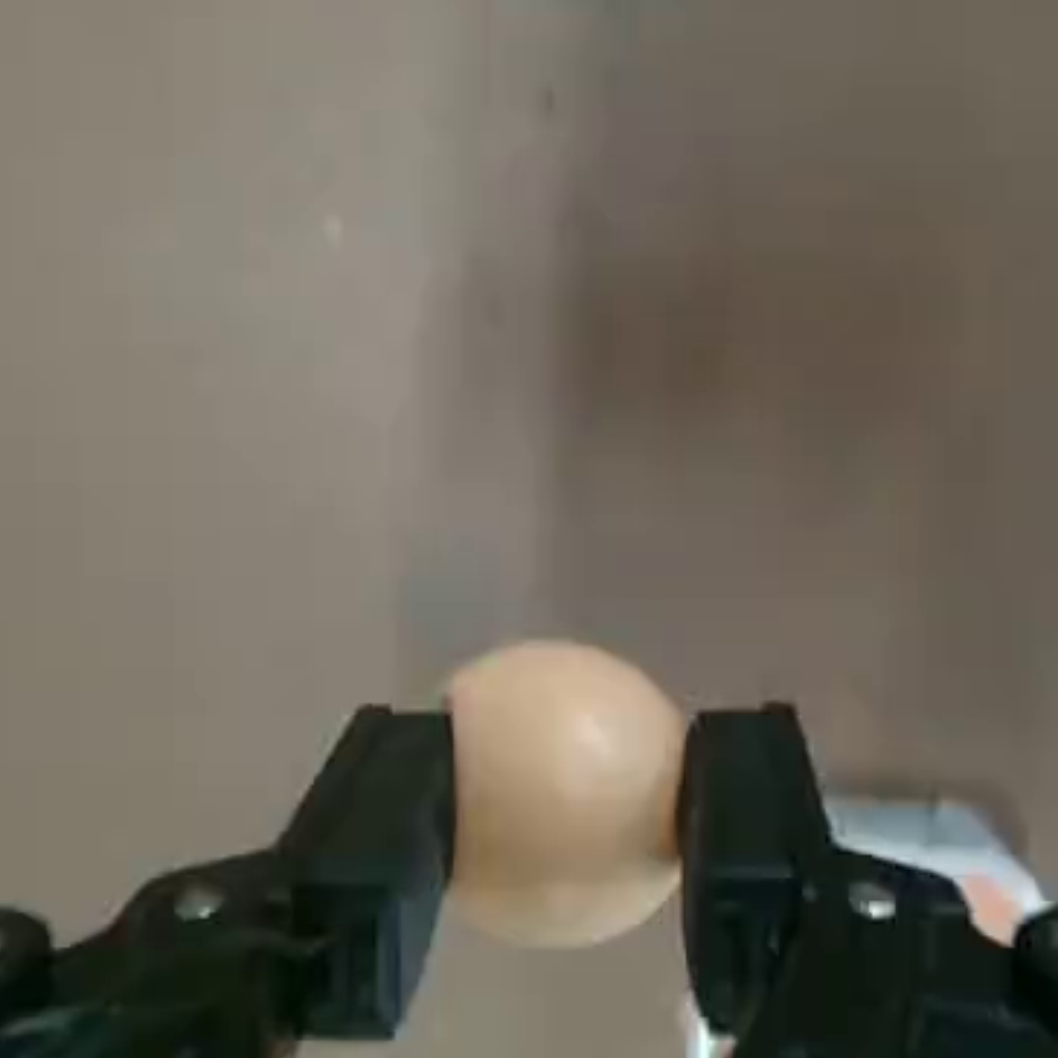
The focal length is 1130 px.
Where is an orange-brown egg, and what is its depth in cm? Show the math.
Pixel: (559, 786)
Edge pixels: (565, 640), (565, 949)
Size in the image = 949 - 640 = 309 px
Actual size ~ 3.5 cm
Distance = focal length * actual size / size in the image = 1130 * 3.5 / 309 = 12.8 cm
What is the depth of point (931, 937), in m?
0.095
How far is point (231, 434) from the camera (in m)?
0.314
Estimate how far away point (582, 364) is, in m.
0.319
